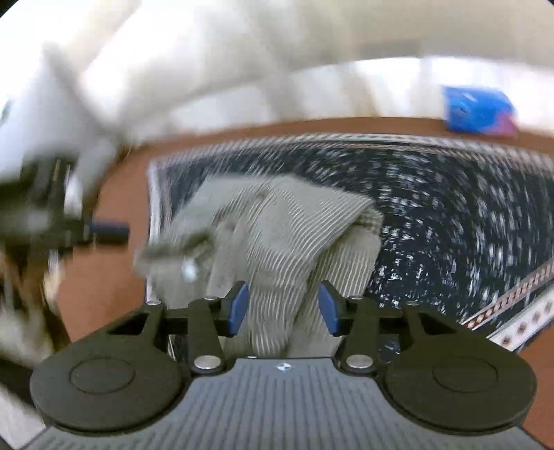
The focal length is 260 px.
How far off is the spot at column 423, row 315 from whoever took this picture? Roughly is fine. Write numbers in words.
three inches
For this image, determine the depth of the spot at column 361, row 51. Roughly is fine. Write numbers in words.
fourteen inches
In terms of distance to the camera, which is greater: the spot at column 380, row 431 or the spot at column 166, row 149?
the spot at column 166, row 149
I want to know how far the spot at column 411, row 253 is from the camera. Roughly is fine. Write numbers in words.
ten inches
